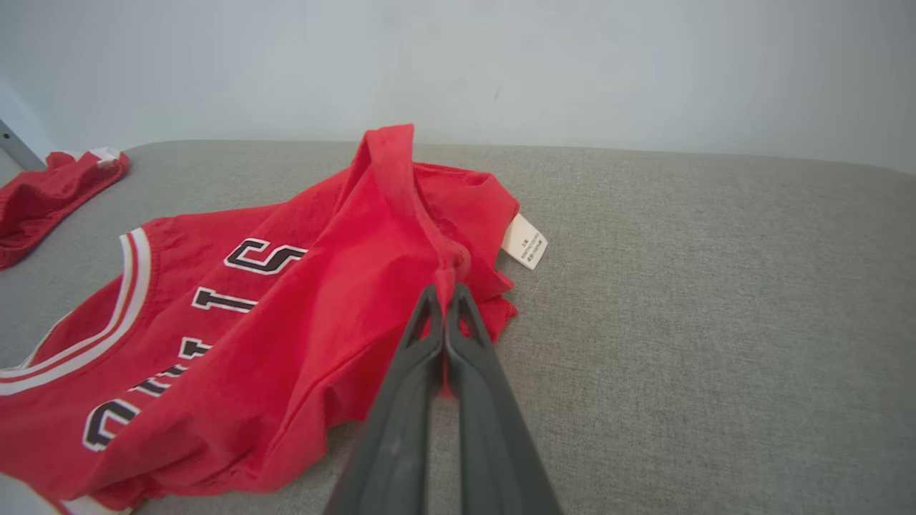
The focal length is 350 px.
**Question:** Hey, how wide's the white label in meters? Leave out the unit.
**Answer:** 0.030

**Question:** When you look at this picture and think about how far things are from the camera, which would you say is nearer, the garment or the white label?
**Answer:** garment

